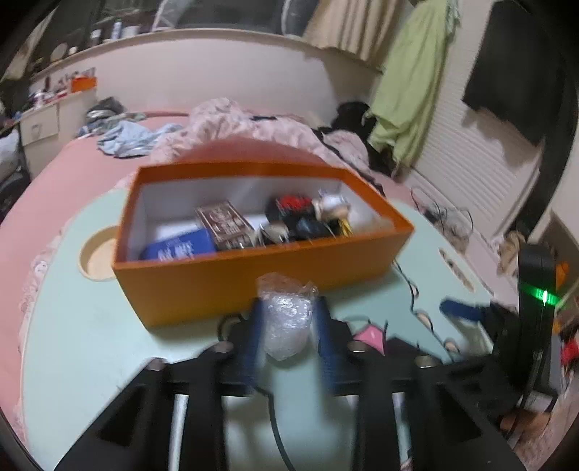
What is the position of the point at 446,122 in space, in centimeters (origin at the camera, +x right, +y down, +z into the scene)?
(74.0, -58.2, 73.6)

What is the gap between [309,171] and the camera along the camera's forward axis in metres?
0.26

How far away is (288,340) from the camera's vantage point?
0.393 ft

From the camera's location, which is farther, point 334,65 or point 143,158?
point 334,65

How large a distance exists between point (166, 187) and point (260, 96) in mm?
1239

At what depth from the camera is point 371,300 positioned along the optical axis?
0.665 feet

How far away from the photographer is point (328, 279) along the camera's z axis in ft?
0.59

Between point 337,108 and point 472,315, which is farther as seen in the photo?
point 337,108

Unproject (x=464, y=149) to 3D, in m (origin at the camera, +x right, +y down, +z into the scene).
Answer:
(0.767, -0.422, 0.684)

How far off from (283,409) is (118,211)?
269mm

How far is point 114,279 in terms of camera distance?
0.15 m

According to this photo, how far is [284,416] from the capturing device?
4.41 inches

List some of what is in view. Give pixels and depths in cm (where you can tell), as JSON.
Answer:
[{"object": "crumpled clear plastic wrapper", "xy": [287, 320]}, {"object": "mint-green cartoon bench", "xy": [83, 326]}, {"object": "orange cardboard box", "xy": [253, 279], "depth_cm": 13.9}]

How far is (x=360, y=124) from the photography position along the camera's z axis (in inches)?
43.13

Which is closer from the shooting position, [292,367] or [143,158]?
[292,367]

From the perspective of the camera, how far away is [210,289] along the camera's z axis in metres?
0.13

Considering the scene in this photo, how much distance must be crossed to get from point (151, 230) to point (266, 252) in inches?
5.84

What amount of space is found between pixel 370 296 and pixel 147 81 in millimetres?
1489
